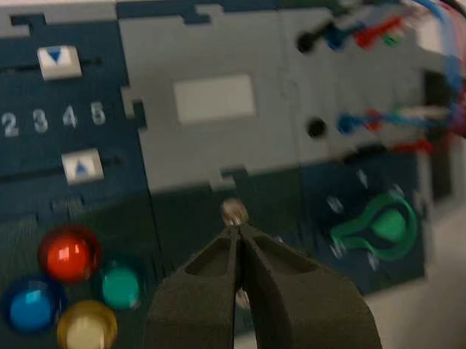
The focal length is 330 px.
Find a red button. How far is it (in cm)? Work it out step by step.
Pixel: (69, 253)
Endpoints: (66, 227), (72, 281)
Span in the image = √((72 − 66)² + (281 − 227)²) = 54 px
True span ≈ 3.0 cm
Depth = focal length × true span ÷ span in the image = 330 × 3.0 ÷ 54 = 18.3 cm
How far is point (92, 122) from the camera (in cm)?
18.0
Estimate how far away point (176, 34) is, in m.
0.189
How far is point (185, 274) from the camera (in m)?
0.089
